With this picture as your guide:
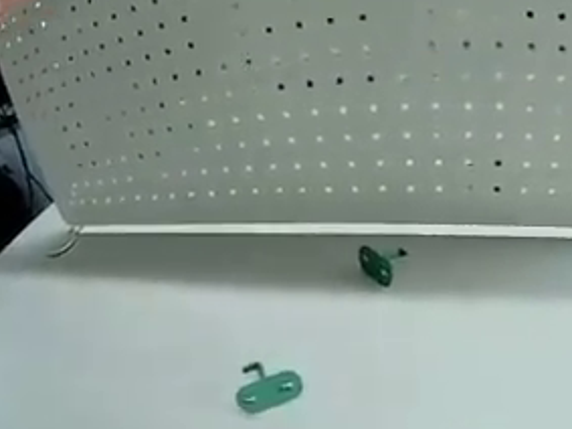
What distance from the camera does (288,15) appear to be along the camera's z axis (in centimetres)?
32.0

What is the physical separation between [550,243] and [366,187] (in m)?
0.183

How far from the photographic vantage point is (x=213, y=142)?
412mm

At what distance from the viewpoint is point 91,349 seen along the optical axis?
1.164ft

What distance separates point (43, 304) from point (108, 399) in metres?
0.199

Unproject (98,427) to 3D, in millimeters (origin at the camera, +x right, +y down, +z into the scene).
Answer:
(-148, 159, 276)

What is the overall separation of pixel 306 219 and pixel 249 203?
6.1cm

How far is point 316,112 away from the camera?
0.362 meters

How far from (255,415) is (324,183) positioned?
22.0 cm

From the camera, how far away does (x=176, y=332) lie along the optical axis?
1.151ft

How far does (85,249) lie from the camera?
51.7cm

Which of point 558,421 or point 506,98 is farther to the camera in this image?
point 506,98

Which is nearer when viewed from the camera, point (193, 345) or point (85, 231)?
point (193, 345)

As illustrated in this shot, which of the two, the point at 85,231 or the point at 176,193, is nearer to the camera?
the point at 176,193

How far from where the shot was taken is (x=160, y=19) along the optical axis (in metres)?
0.352

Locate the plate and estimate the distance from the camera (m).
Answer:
(409, 23), 0.295 m

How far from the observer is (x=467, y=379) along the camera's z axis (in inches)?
9.84

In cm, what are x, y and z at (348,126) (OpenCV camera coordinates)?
(5.3, -7.6, 36.0)
